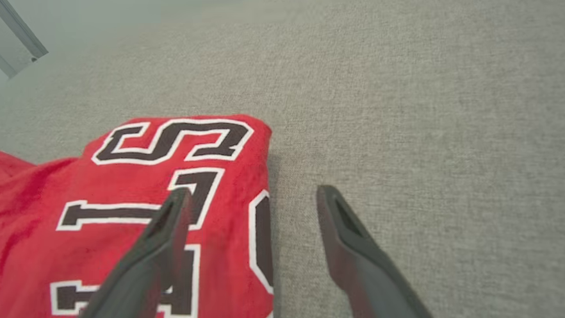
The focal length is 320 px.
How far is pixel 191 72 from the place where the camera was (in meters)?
0.267

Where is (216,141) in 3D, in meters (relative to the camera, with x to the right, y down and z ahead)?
(-0.030, -0.008, 0.143)

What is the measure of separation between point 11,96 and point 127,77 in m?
0.226

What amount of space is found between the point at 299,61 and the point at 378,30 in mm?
59

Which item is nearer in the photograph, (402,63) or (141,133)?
(141,133)

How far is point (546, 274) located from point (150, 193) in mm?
148

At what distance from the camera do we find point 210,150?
14.0cm

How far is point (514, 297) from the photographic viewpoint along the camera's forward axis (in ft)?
0.375

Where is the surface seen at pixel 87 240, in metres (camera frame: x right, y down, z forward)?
(-0.077, 0.033, 0.116)

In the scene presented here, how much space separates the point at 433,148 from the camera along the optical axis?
158 mm

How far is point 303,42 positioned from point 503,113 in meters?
0.143

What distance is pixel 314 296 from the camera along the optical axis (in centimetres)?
12.8

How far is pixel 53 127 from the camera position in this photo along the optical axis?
27.2 cm

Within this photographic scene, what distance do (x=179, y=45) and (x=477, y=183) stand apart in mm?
285

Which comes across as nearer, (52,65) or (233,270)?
(233,270)

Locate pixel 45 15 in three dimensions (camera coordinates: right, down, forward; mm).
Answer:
(-667, -408, 820)

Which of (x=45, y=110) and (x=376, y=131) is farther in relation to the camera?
(x=45, y=110)

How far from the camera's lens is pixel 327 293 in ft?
0.419

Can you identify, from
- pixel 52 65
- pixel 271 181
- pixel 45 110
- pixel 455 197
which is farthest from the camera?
pixel 52 65

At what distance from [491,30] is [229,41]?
0.195 meters

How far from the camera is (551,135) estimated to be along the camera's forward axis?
0.491 ft

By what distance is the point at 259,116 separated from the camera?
20.3cm

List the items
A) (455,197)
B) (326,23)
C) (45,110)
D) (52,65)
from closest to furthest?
(455,197) → (326,23) → (45,110) → (52,65)
